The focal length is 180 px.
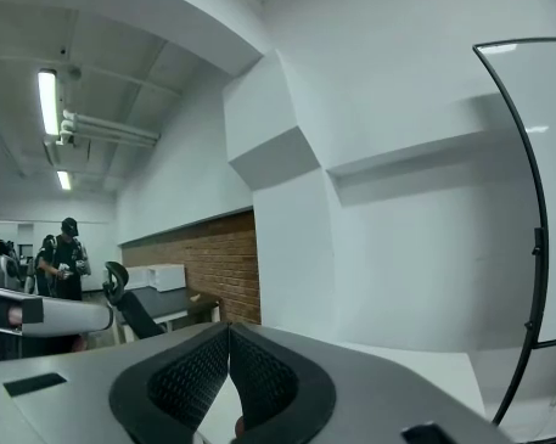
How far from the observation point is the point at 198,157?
1.466 metres

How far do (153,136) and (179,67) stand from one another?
104.8cm

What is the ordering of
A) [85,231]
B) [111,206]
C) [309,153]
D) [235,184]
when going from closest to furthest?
[309,153]
[235,184]
[85,231]
[111,206]

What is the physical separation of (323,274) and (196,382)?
0.751m

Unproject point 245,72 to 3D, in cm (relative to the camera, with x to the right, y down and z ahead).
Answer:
(-14.0, -84.0, 86.6)

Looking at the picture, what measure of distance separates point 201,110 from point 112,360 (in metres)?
1.956

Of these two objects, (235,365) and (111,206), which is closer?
(235,365)

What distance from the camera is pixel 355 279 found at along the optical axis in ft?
2.808

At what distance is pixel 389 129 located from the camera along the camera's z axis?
2.152ft

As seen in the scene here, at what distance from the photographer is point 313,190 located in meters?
0.809

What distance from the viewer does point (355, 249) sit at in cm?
86.6

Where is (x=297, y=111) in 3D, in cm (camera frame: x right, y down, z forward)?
(9.5, -45.1, 71.0)

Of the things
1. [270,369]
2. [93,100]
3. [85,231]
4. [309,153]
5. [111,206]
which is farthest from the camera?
[111,206]

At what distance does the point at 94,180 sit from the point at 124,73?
361.0 cm

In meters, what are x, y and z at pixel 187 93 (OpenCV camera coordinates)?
(-0.950, -1.515, 1.702)

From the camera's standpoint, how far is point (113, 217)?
4020mm

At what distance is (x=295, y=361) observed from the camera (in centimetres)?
6.4

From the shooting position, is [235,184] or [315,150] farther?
[235,184]

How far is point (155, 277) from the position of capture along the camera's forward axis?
155.8 cm

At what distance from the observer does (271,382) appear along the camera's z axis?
0.209ft

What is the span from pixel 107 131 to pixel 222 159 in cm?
189.6

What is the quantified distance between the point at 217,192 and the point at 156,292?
48.11 inches
